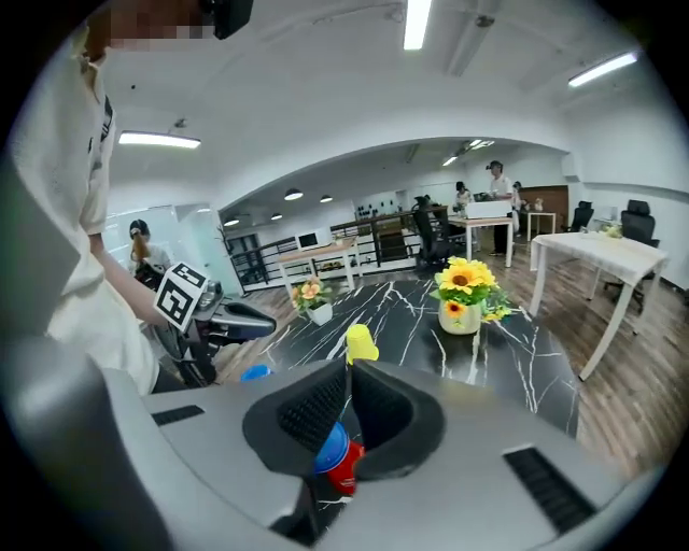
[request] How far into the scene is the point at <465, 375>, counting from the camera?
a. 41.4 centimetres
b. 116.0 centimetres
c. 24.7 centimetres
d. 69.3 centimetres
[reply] c
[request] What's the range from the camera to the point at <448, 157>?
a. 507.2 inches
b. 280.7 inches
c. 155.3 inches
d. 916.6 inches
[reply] c
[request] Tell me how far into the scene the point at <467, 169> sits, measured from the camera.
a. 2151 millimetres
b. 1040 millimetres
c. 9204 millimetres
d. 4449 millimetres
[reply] d
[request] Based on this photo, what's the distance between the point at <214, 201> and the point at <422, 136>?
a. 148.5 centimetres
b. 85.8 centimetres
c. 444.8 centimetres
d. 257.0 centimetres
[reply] c
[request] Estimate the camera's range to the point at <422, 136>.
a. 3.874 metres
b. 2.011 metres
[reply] b
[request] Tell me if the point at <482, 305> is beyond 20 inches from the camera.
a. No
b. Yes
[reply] a
